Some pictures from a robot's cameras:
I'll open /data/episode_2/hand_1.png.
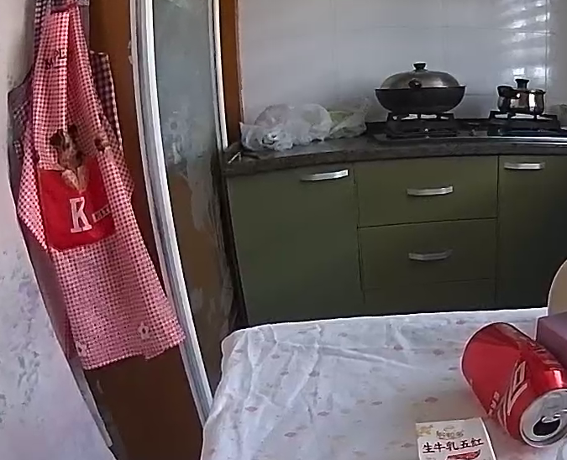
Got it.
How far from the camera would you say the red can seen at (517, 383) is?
343 millimetres.
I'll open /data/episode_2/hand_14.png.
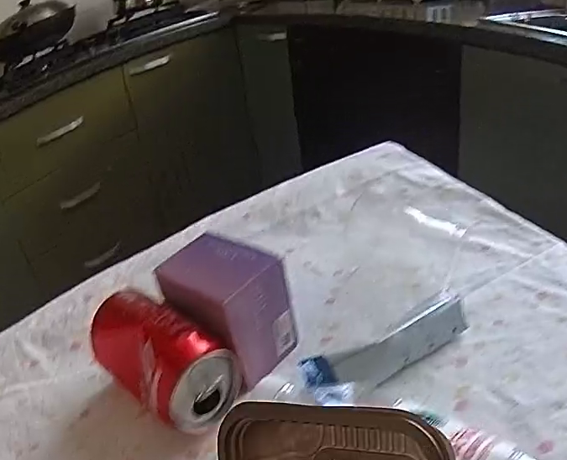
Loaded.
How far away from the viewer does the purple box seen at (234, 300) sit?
310 millimetres.
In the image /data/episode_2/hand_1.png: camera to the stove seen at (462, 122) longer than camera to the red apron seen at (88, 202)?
Yes.
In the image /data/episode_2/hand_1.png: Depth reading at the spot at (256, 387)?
487 millimetres.
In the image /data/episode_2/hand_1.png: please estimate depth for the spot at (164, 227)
1046 millimetres.
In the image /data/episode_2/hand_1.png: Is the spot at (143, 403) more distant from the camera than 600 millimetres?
Yes.
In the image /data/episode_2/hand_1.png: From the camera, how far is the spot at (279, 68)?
2054 millimetres.
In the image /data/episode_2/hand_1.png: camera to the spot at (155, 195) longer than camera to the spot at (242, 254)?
No.
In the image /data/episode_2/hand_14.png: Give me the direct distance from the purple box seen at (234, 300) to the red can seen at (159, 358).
58 millimetres.
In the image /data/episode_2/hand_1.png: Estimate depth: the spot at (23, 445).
856 millimetres.
